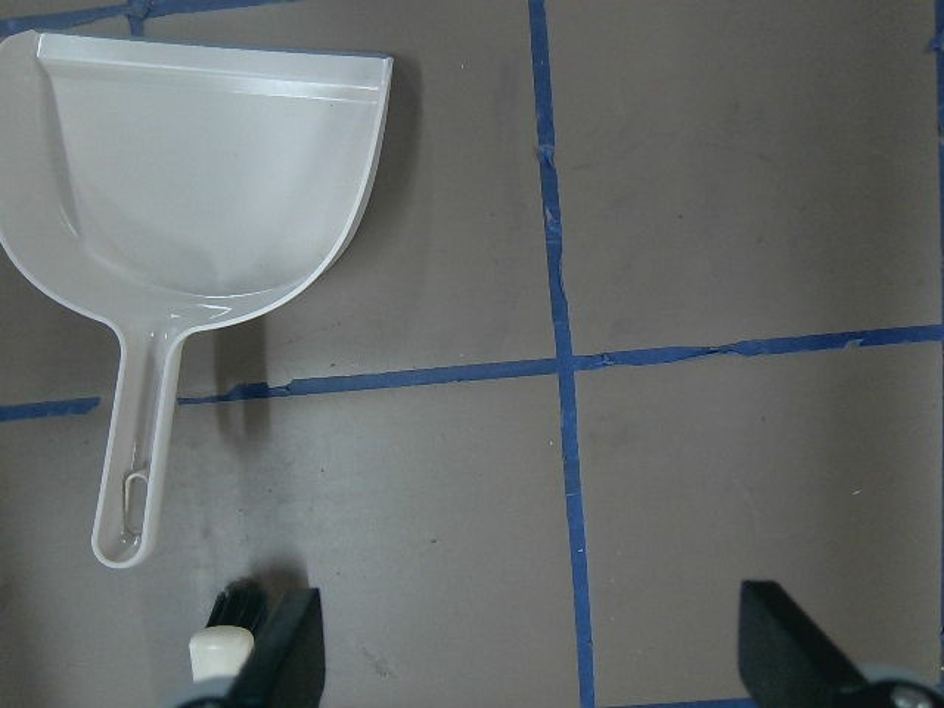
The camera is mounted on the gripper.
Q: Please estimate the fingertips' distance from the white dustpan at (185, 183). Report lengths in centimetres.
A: 36.5 centimetres
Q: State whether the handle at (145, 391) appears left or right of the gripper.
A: left
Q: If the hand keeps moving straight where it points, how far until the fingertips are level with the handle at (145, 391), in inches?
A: 8.5 inches
